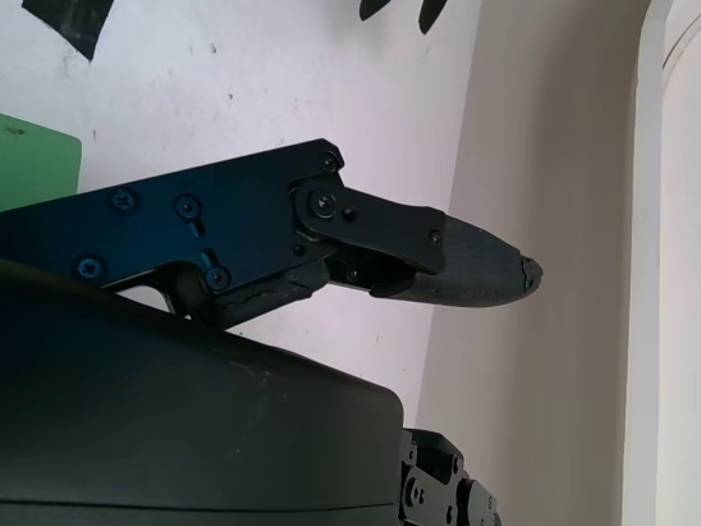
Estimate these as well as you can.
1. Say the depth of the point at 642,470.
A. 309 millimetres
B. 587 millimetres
B
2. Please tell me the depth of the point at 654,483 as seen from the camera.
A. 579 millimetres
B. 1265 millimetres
A
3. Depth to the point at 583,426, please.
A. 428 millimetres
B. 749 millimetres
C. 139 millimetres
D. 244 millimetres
B
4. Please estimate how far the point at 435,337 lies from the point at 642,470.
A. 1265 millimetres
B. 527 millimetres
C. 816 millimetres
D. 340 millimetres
D
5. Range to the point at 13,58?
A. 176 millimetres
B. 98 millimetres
A
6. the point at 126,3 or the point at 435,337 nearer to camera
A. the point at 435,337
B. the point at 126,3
B
